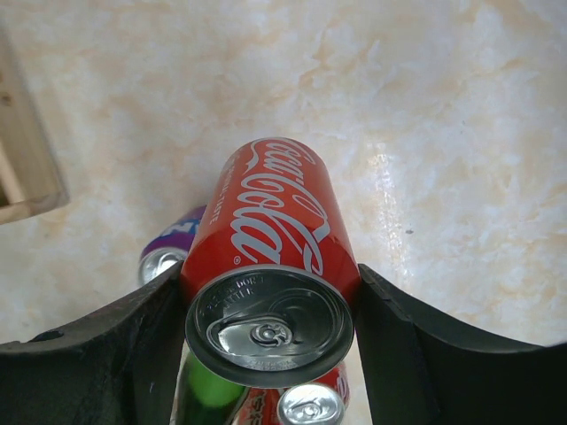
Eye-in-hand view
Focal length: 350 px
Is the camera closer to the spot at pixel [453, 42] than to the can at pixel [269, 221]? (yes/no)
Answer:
No.
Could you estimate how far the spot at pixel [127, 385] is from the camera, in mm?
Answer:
74 mm.
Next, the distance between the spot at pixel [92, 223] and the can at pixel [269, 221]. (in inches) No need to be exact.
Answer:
I'd say 13 in.
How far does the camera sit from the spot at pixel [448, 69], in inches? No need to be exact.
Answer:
Looks like 12 in.
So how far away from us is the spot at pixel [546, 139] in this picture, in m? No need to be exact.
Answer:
That's 0.32 m.
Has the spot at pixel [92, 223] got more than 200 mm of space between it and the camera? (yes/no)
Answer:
Yes.
